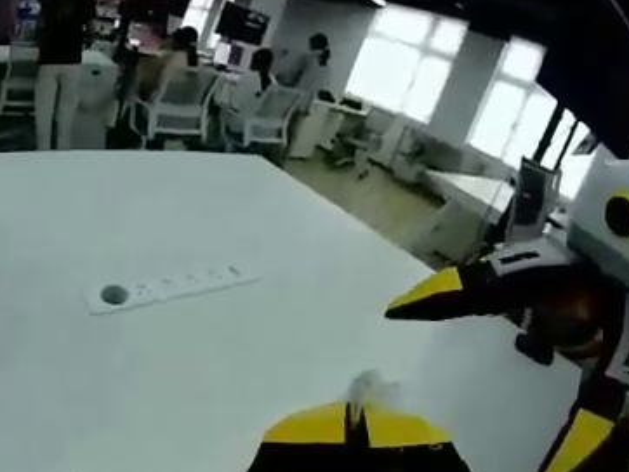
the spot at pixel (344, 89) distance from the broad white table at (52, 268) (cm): 583.6
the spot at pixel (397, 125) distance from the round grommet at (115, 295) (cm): 494.2
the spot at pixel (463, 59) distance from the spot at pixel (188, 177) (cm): 488.4
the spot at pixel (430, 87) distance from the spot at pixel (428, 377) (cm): 512.7
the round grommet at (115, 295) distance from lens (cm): 45.8
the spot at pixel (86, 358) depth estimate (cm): 35.0
